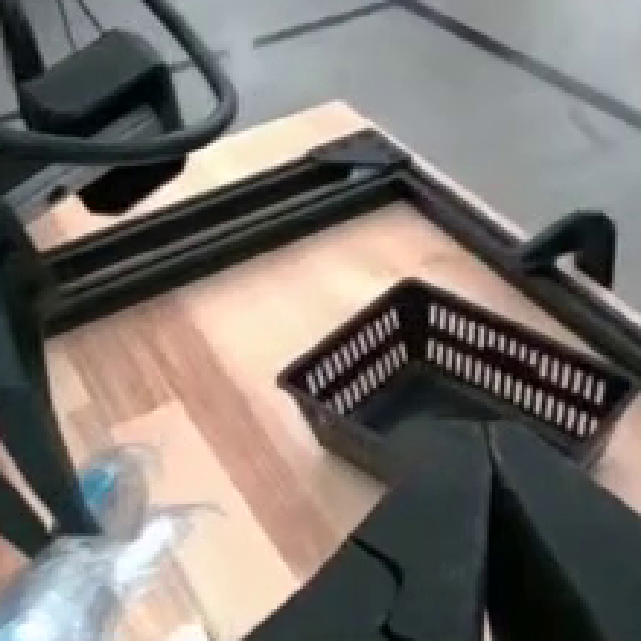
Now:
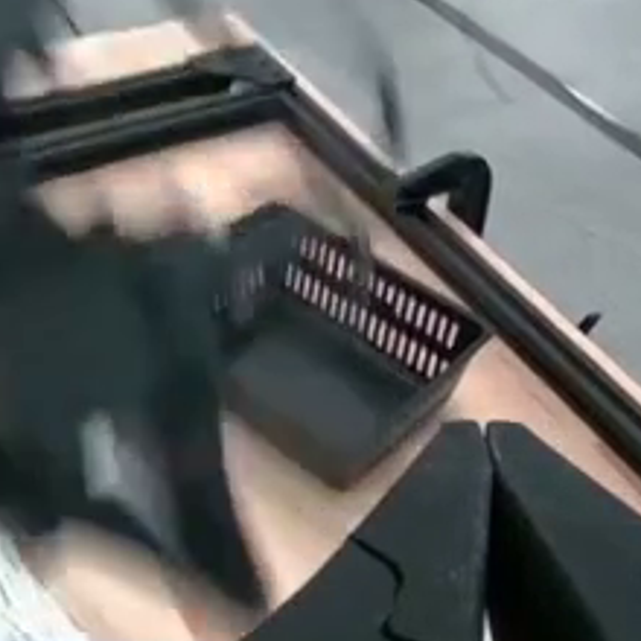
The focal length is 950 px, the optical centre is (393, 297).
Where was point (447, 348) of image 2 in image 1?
[596, 405]
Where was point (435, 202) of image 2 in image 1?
[563, 261]
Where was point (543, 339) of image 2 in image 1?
out of view
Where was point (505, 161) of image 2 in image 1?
[624, 214]
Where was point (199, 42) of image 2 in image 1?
[317, 135]
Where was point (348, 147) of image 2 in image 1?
[472, 217]
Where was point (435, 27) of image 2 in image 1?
[528, 86]
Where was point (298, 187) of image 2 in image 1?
[429, 262]
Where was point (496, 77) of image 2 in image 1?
[594, 126]
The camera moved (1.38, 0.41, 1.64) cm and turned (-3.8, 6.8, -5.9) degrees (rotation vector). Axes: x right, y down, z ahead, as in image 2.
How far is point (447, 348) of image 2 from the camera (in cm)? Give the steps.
In image 1: (596, 405)
Lens distortion: small
Without the rotation = (596, 405) rotated by (3.8, -6.8, 5.9) degrees = (471, 354)
Shift in x = 471 - 447 = 24 px
Pixels from centre = 471 - 393 = 78 px
Depth = (focal length × move right - pixels from centre × move ahead) / shift = (950 × 1.38 - 78 × 1.64) / 24 = (1311 - 127.92) / 24 = 1183.08 / 24 = 49.3 cm
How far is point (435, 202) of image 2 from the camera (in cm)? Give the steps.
In image 1: (563, 261)
Lens distortion: small
Without the rotation = (563, 261) rotated by (3.8, -6.8, 5.9) degrees = (455, 210)
Shift in x = 455 - 435 = 20 px
Pixels from centre = 455 - 393 = 62 px
Depth = (focal length × move right - pixels from centre × move ahead) / shift = (950 × 1.38 - 62 × 1.64) / 20 = (1311 - 101.68) / 20 = 1209.32 / 20 = 60.5 cm
